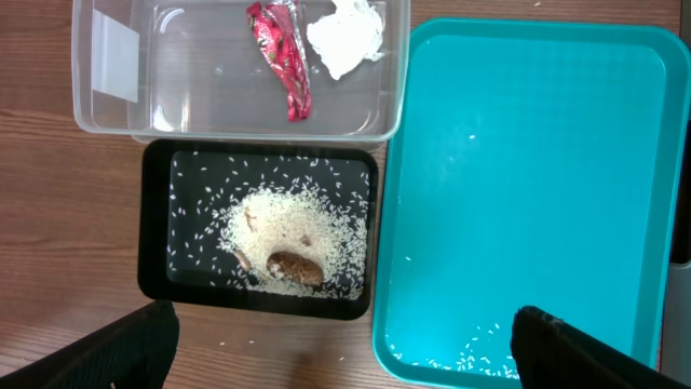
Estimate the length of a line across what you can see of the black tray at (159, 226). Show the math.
True span ≈ 27.3 cm
Edges: (141, 222), (378, 236)
Apparent span = sqrt((378 - 141)^2 + (236 - 222)^2) = 237 px
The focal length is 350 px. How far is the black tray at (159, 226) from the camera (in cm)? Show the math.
Depth = focal length * true span / apparent span = 350 * 27.3 / 237 = 40.3 cm
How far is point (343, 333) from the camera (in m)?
0.42
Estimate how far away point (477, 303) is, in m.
0.40
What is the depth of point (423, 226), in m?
0.41
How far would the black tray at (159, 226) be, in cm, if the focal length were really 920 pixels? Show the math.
Depth = focal length * true span / apparent span = 920 * 27.3 / 237 = 106.0 cm
